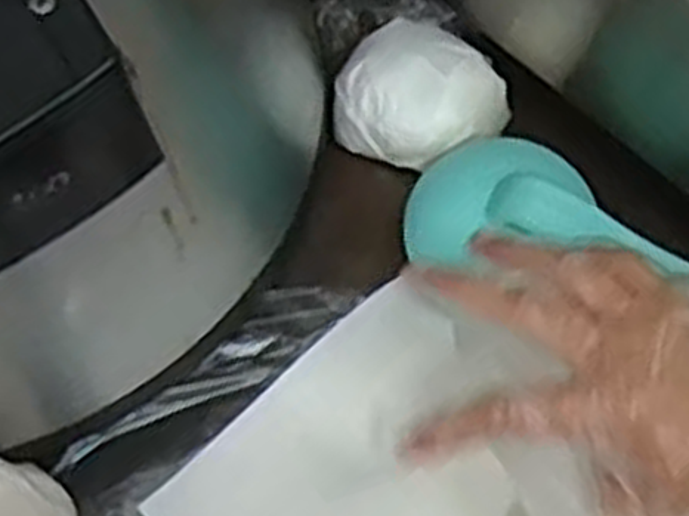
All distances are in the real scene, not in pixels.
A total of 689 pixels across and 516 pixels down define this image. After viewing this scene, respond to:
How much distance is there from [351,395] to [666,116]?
8.26 inches

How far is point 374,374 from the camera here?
22.81 inches

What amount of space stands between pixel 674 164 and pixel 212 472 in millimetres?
272

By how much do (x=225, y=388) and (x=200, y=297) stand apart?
65mm

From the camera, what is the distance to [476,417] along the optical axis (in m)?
0.437

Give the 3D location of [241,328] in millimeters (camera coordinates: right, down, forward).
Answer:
(-52, 36, 615)

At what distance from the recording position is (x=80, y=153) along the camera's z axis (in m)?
0.456

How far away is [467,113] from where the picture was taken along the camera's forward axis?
616 millimetres

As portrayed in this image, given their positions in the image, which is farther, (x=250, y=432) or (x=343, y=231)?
(x=343, y=231)

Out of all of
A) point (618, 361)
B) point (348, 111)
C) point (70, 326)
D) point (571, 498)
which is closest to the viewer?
point (618, 361)

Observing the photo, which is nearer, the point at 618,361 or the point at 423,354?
the point at 618,361

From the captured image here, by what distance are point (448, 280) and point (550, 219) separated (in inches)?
3.76

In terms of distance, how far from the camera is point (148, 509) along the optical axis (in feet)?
1.878

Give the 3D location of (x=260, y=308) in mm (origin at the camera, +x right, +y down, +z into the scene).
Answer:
(-42, 25, 614)

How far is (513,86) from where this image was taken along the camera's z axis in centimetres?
62.8

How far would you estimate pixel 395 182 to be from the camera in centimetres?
65.6

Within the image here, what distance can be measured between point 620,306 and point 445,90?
0.658ft

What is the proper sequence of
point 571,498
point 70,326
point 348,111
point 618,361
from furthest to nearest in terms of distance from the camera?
point 348,111, point 70,326, point 571,498, point 618,361

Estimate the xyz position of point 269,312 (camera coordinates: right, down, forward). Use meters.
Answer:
(-0.038, 0.028, 0.615)

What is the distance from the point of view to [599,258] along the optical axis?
1.553ft

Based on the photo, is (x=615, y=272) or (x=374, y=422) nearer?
(x=615, y=272)

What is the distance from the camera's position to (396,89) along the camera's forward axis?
0.613 meters

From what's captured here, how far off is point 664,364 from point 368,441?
18.9 centimetres
